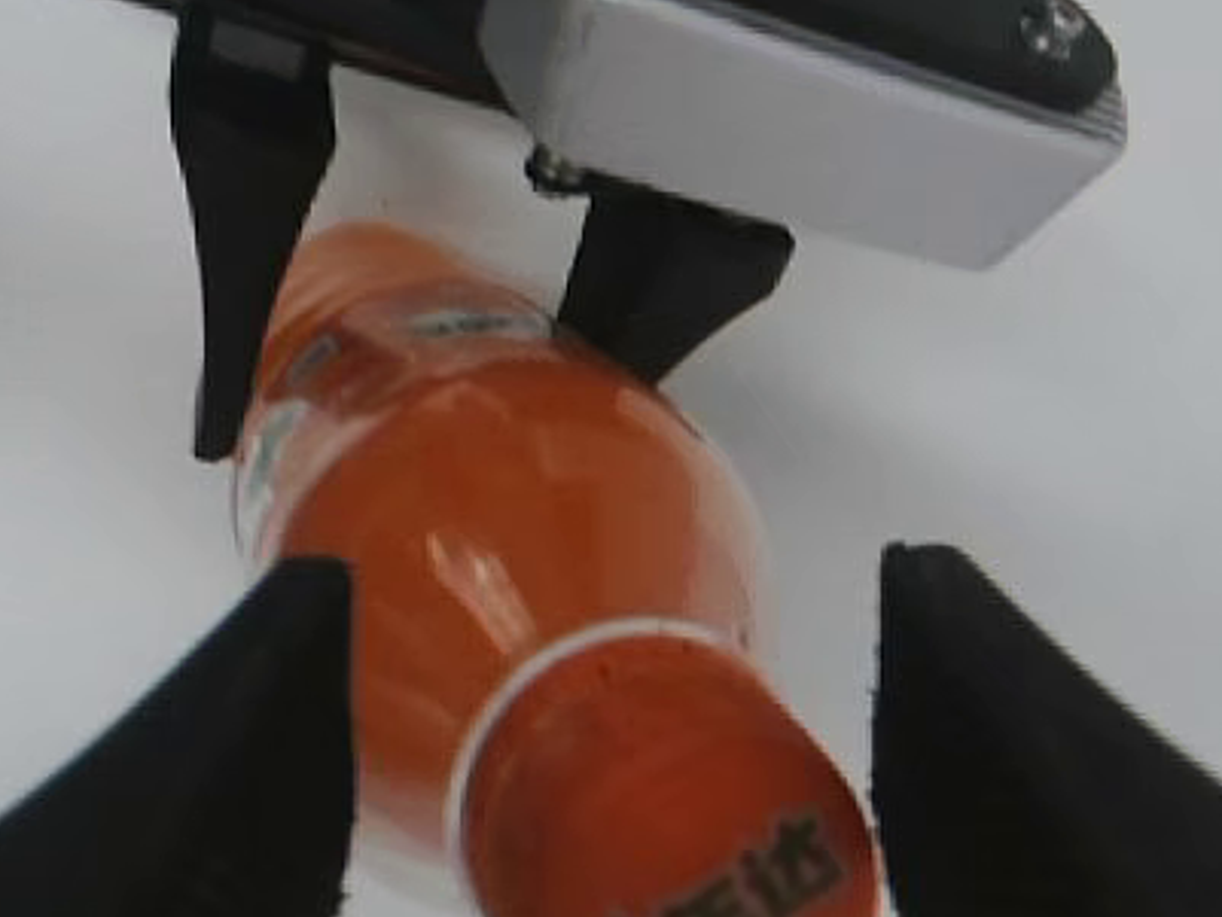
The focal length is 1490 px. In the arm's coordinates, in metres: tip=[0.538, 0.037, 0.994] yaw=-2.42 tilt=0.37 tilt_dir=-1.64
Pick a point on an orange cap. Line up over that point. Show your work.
Orange cap: at (678, 854)
Spot straight below the gripper: (627, 668)
Gap right in the picture ≈ -0.001 m
Gap up in the picture ≈ -0.009 m
Picture right, in the arm's axes = (cos(yaw), sin(yaw)) = (cos(-2.42), sin(-2.42)) = (-0.751, -0.661)
Picture up, in the arm's axes = (-sin(yaw), cos(yaw)) = (0.661, -0.751)
Move = gap right × picture right + gap up × picture up = -0.001 × (-0.751, -0.661) + (-0.009) × (0.661, -0.751) = (-0.005, 0.007) m
Goal = tip + move = (0.538, 0.037) + (-0.005, 0.007) = (0.533, 0.044) m
Distance to move = √((-0.005)² + 0.007²) = 0.009 m
Lined up before the move (within 0.02 m)? 0.009 < 0.02, so yes
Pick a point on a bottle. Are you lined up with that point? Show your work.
Bottle: at (510, 476)
Spot straight below the gripper: (627, 668)
Gap right in the picture ≈ -0.004 m
Gap up in the picture ≈ 0.009 m
Picture right, in the arm's axes = (cos(yaw), sin(yaw)) = (cos(-2.42), sin(-2.42)) = (-0.751, -0.661)
Picture up, in the arm's axes = (-sin(yaw), cos(yaw)) = (0.661, -0.751)
Move = gap right × picture right + gap up × picture up = -0.004 × (-0.751, -0.661) + 0.009 × (0.661, -0.751) = (0.009, -0.004) m
Goal = tip + move = (0.538, 0.037) + (0.009, -0.004) = (0.547, 0.033) m
Distance to move = √(0.009² + (-0.004)²) = 0.010 m
Lined up (within 0.02 m)? 0.010 < 0.02, so yes
